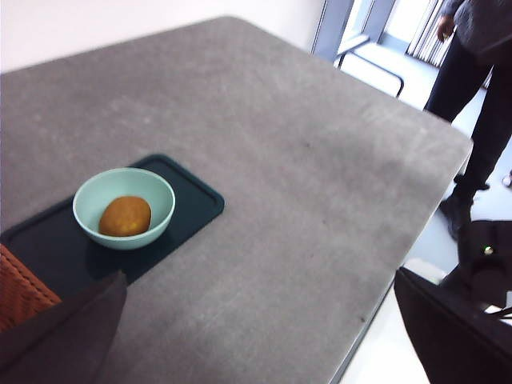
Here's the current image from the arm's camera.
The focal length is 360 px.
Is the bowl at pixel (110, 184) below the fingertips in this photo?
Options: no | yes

no

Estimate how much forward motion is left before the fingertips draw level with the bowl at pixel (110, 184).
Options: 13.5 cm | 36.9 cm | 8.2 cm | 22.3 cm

36.9 cm

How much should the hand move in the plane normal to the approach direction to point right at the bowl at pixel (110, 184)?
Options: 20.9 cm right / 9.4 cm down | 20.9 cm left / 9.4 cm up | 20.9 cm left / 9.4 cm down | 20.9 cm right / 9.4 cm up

20.9 cm left / 9.4 cm down

